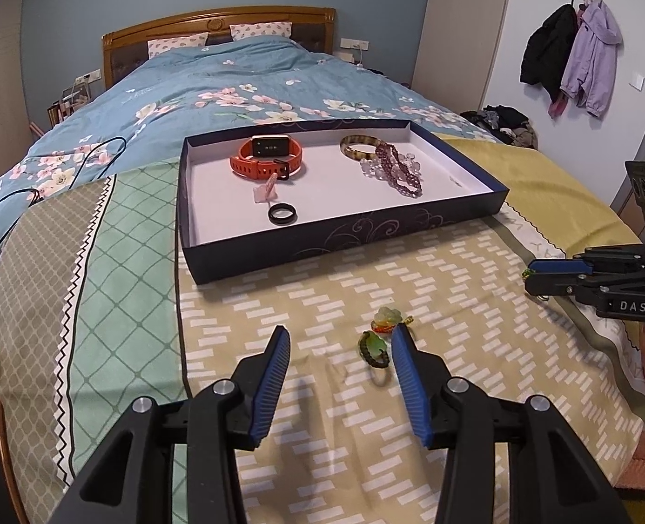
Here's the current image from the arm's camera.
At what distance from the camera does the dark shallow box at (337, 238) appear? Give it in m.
Estimated at 0.192 m.
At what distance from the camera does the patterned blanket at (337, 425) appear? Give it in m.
Estimated at 0.120 m.
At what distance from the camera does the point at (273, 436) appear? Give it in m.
Estimated at 0.114 m.
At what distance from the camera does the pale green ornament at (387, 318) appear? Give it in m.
Estimated at 0.154 m.
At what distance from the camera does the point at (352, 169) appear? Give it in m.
Estimated at 0.288 m.
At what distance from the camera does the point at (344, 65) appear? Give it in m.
Estimated at 1.333 m.
